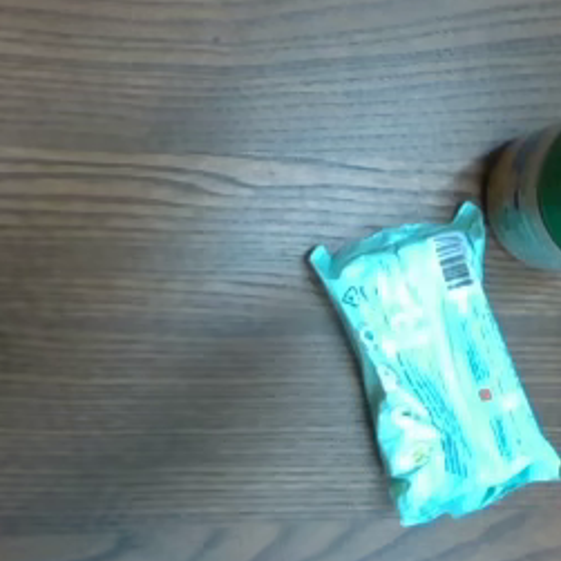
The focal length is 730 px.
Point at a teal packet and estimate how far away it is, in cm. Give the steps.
Position in the image: (463, 443)
Edges: (392, 228), (481, 507)
Apparent size = √((481 - 392)² + (507 - 228)²) = 293 px
Actual size ≈ 12.6 cm
Distance = focal length · actual size / apparent size = 730 · 12.6 / 293 = 31.4 cm
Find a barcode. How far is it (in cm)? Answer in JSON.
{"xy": [448, 242], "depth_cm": 32.0}
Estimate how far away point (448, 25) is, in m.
0.350
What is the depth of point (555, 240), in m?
0.278
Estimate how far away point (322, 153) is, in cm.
33.4
